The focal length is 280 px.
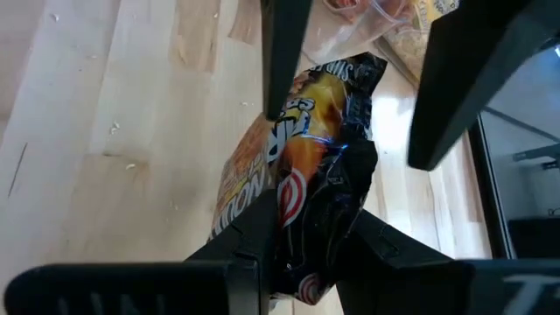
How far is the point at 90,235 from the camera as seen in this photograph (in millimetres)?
193

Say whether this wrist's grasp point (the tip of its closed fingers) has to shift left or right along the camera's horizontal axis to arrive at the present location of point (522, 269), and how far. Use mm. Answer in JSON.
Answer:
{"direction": "right", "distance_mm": 21}

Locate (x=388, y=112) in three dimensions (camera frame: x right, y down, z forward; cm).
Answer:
(15.3, -6.3, 39.6)

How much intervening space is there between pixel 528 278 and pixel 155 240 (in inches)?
8.68

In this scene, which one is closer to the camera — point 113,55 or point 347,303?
point 347,303

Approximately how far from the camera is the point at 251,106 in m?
0.28

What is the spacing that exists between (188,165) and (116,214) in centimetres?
6.4

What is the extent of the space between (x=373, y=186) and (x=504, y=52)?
0.865ft

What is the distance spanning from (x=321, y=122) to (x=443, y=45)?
66mm

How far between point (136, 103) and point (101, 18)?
0.08m

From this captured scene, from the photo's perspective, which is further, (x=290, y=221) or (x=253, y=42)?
(x=253, y=42)

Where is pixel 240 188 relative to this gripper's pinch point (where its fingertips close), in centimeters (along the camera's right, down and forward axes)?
(-2.8, -0.4, 2.3)

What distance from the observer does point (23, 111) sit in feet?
0.63

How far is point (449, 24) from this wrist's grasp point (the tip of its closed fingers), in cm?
9.7

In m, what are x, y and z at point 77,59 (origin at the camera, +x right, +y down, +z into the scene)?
(-0.154, -0.075, 0.216)

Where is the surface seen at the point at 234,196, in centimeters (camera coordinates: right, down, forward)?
(-2.1, 1.8, 13.5)

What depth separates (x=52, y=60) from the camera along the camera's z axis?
20.8 centimetres

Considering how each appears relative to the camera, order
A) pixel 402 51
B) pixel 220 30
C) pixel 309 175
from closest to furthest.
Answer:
pixel 309 175
pixel 220 30
pixel 402 51

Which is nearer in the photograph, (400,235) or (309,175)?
(400,235)

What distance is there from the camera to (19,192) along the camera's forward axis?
7.08 inches

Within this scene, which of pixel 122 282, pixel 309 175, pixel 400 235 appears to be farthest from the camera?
pixel 309 175

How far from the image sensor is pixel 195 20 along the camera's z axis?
277 millimetres

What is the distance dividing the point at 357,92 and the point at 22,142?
0.707 ft

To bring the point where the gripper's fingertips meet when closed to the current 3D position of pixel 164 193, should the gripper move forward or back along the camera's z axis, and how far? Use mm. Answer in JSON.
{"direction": "forward", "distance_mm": 114}

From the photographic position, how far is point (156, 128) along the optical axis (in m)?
0.23

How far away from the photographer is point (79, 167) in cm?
19.9

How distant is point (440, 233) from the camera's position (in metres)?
0.39
